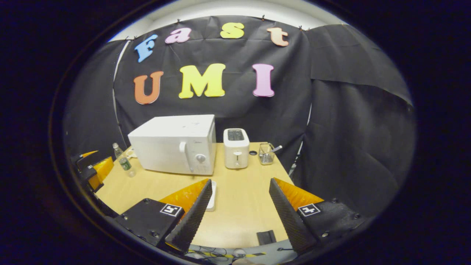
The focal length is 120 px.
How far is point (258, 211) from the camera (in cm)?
34.6
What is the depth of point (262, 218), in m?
0.312
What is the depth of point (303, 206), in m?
0.069
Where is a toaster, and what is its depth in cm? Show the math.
Position in the image: (236, 147)
Edges: (224, 148), (248, 148)
Span in pixels = 248 - 224 = 24 px
True span ≈ 11.3 cm
Depth = focal length · true span / span in pixels = 120 · 11.3 / 24 = 56.5 cm
